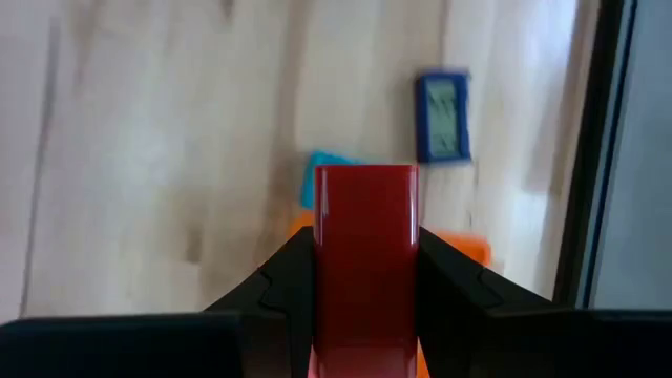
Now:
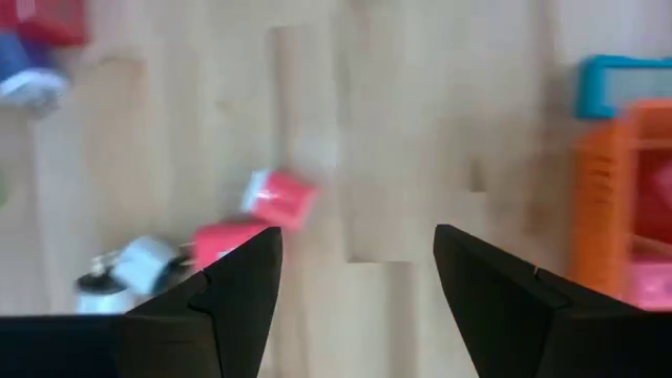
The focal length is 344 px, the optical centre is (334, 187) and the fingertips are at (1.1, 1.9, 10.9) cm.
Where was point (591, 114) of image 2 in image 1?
[307, 206]
